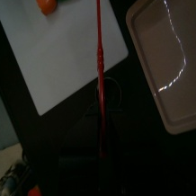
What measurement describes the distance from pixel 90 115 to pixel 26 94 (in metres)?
0.366

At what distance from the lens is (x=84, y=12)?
31.7cm

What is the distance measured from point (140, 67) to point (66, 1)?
0.209 m

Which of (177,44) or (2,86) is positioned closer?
(177,44)

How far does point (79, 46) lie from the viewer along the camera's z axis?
33.3 centimetres

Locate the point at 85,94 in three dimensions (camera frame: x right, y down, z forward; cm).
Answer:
(-3.0, -0.6, 34.6)

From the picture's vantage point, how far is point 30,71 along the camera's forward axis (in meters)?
0.391

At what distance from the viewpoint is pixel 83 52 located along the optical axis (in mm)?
332

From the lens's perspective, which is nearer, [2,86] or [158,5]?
[158,5]

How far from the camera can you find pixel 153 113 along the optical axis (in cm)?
30.1

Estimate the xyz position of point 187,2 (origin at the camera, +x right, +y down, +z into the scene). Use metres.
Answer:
(0.160, -0.129, 0.251)

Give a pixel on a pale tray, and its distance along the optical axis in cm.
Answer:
[173,58], 27.2 cm

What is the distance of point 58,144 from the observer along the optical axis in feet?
1.293

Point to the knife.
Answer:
(99, 67)

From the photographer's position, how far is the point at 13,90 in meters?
0.421

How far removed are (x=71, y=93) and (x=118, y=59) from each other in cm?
13.3

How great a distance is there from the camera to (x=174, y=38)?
266 millimetres

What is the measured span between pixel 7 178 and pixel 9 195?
13.8 cm

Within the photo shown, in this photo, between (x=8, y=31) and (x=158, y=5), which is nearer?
(x=158, y=5)
